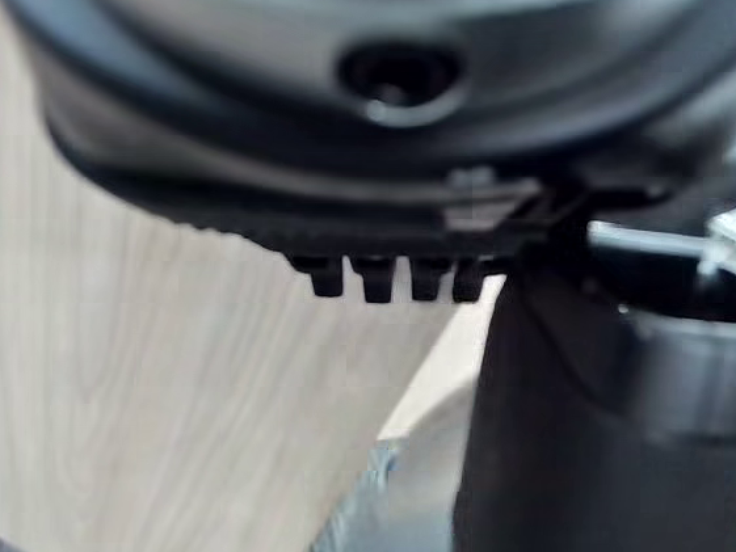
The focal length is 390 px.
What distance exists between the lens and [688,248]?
0.045 meters

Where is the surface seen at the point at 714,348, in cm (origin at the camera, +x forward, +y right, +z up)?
(4.1, 4.0, -0.8)

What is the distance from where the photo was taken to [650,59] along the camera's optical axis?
39 mm

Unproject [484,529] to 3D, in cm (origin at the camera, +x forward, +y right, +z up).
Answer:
(6.4, 2.0, -4.5)

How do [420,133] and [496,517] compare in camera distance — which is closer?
[420,133]

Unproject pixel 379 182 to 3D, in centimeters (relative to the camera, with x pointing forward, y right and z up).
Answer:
(4.4, 0.1, 1.0)

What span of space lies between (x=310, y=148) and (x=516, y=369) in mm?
42

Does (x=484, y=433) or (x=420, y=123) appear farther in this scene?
(x=484, y=433)

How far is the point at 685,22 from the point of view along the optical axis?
3.8cm

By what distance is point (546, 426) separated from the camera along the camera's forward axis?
5.3 cm

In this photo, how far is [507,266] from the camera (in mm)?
62

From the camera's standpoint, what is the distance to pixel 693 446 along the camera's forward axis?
0.141 feet

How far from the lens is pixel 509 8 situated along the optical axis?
1.43 inches

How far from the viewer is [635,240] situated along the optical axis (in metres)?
0.047

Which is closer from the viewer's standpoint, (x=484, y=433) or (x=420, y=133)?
(x=420, y=133)

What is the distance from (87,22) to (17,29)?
0.147 feet

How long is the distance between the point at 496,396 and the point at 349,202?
3.9 centimetres

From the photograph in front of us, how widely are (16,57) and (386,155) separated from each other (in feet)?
0.897

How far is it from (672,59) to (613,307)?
0.088 ft

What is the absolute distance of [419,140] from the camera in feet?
0.134
